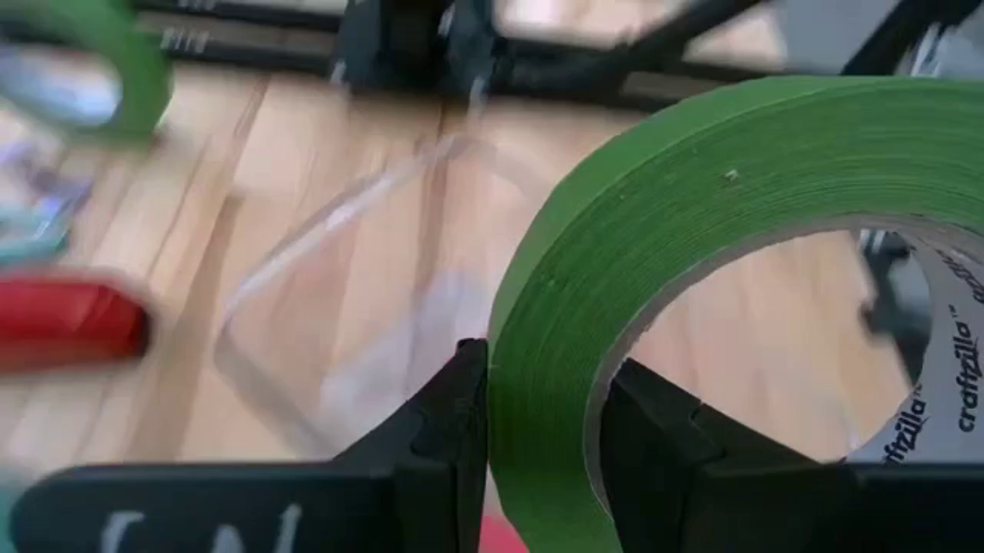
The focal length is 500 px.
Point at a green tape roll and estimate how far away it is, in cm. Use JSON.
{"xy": [787, 155], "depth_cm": 7.2}
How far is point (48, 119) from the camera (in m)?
0.335
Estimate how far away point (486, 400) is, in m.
0.086
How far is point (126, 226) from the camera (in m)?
0.322
